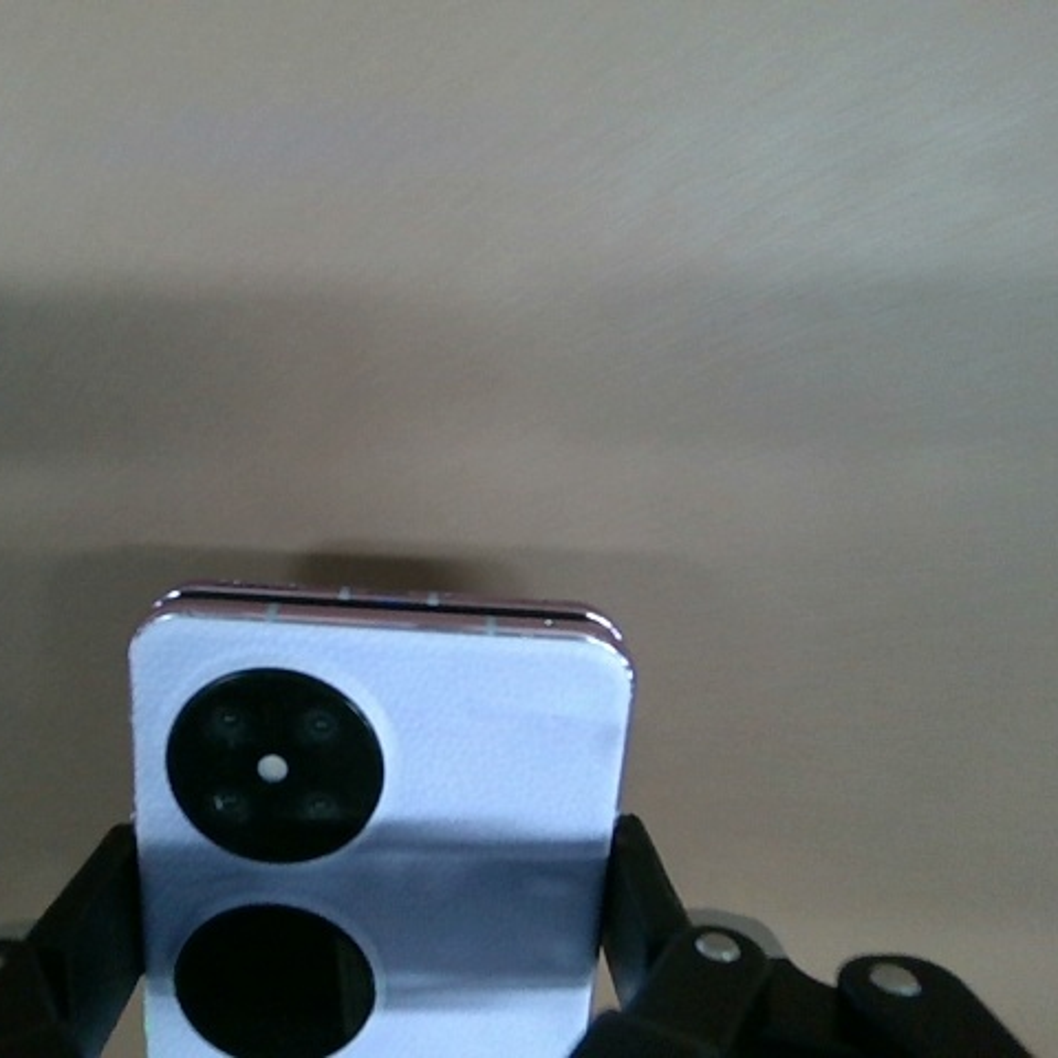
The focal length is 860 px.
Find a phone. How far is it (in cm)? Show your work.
Pixel: (375, 776)
Endpoints: (135, 819), (613, 819)
Size in pixels = 613 - 135 = 478 px
Actual size ≈ 7.3 cm
Depth = focal length * actual size / size in pixels = 860 * 7.3 / 478 = 13.1 cm
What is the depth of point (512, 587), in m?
0.166
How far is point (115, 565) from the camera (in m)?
0.163
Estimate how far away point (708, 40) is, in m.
0.141
